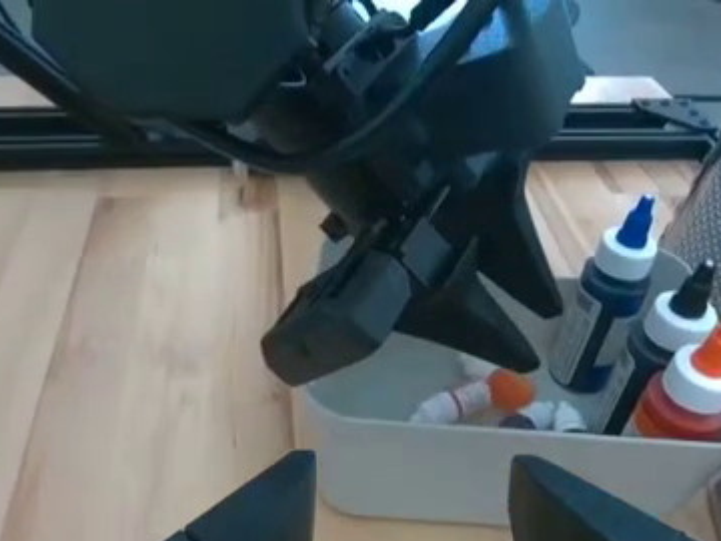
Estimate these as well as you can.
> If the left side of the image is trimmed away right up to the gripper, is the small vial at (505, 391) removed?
no
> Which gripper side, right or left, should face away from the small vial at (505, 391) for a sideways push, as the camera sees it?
left
